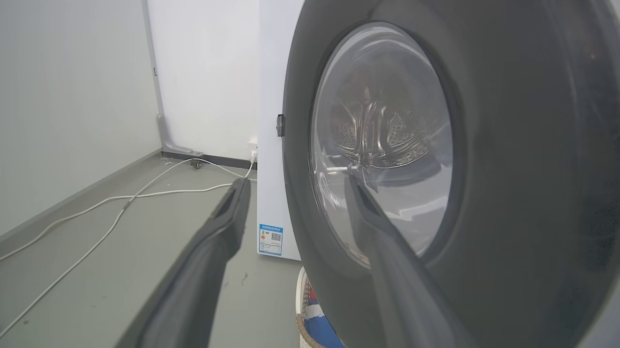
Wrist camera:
Q: Judge whether pixel x=160, y=35 lies more than 20 inches away from the camera. Answer yes or no.
A: yes
Q: Is pixel x=222, y=115 more than 27 inches from where the picture was taken? Answer yes or no.
A: yes
Q: Looking at this photo, what's the depth of pixel x=167, y=185 (inches)? Reply in plain English.
A: Pixel x=167, y=185 has a depth from the camera of 42.6 inches.
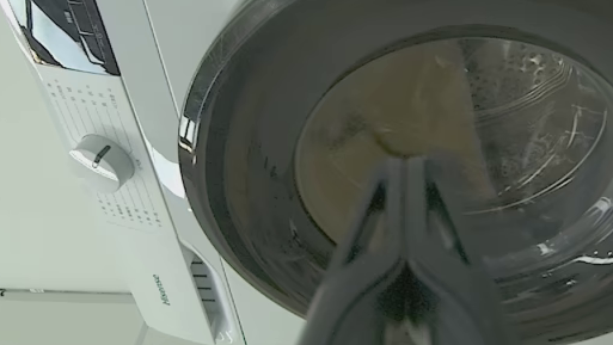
Q: Judge whether pixel x=435, y=86 lies more than 43 inches away from the camera. Answer yes or no.
A: no
Q: Is pixel x=185, y=209 more than 38 inches from where the picture was taken? Answer yes or no.
A: no
Q: Looking at this photo, what's the depth of pixel x=590, y=119 (inches)? Reply in plain English.
A: Pixel x=590, y=119 has a depth from the camera of 19.2 inches.
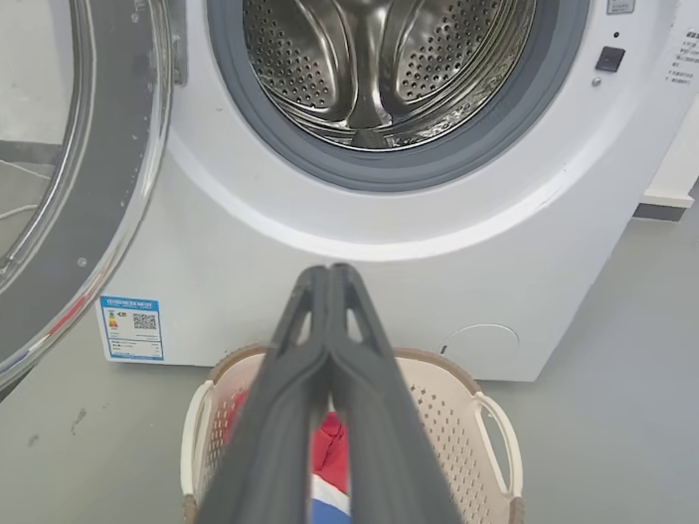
Q: Judge whether pixel x=625, y=64 lies more than 26 inches away from the camera. Answer yes or no.
A: no
Q: Is pixel x=659, y=367 more than 20 inches from where the picture was taken? Answer yes or no.
A: yes
Q: Looking at this photo, what's the depth of pixel x=159, y=274 (inches)? Reply in plain English.
A: Pixel x=159, y=274 has a depth from the camera of 22.1 inches.
